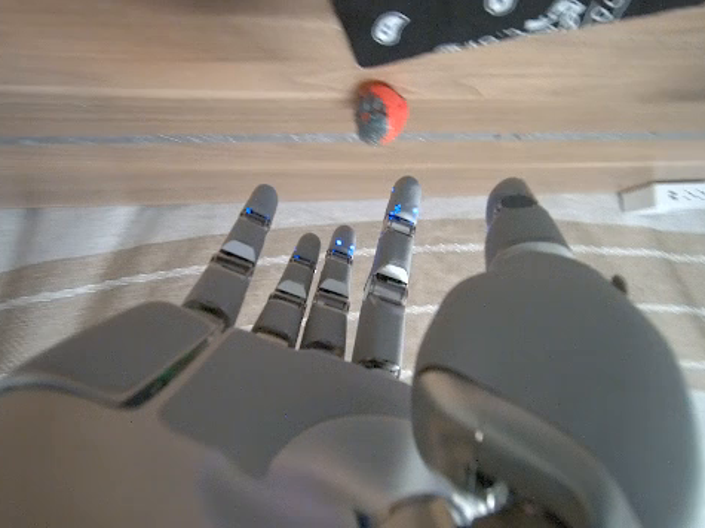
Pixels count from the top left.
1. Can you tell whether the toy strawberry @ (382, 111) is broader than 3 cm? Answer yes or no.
Yes
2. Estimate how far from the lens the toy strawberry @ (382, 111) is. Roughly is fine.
26 cm
